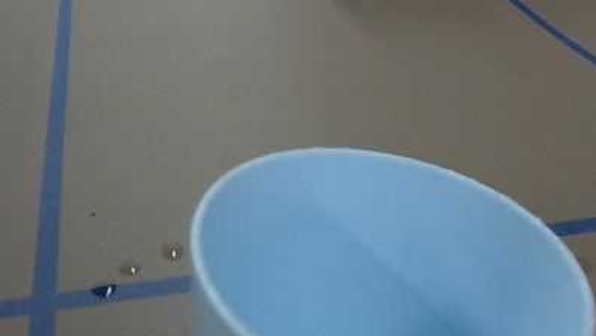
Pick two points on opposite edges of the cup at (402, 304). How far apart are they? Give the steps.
Actual size: about 7.9 cm
Opposite edges: (194, 304), (593, 304)
Size in the image = 593 - 194 = 399 px
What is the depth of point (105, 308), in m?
0.29
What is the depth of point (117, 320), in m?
0.29
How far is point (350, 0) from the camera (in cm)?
62.2
